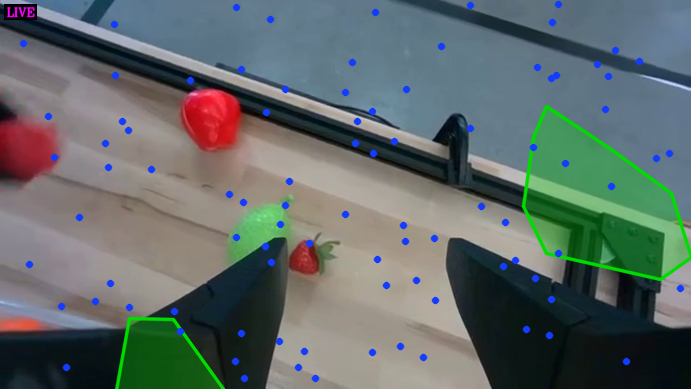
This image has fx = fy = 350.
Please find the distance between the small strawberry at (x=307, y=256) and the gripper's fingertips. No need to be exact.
~22 cm.
